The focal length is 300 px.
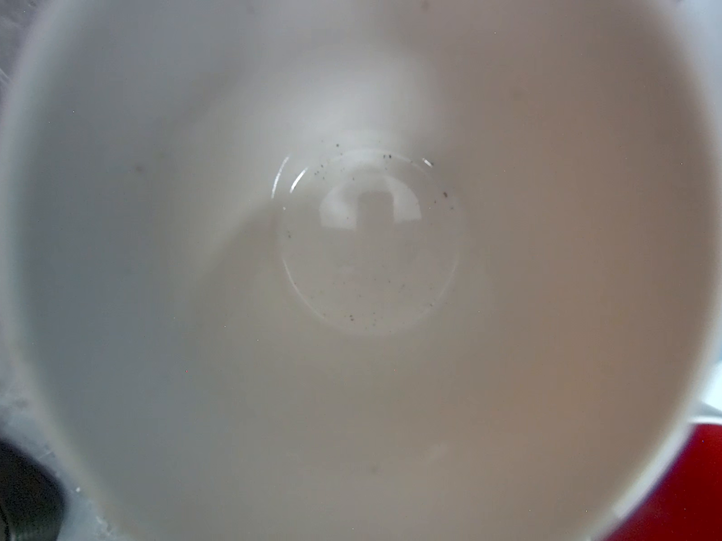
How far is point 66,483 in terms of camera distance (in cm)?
21.3

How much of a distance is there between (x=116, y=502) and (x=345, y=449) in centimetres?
4.7

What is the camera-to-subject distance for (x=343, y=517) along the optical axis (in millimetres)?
61

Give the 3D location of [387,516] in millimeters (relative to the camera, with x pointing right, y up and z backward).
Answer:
(5, -45, -60)

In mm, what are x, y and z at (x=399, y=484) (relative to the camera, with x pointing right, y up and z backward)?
(9, -46, -71)

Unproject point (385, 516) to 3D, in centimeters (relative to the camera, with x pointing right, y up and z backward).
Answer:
(0.5, -4.5, -6.1)

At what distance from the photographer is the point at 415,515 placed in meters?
0.064

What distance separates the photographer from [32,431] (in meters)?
0.211

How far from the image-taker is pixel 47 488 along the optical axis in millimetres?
209

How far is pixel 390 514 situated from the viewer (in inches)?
2.41

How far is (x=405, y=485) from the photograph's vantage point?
0.235 feet

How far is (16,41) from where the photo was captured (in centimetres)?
19.0

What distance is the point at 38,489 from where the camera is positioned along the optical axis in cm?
20.5
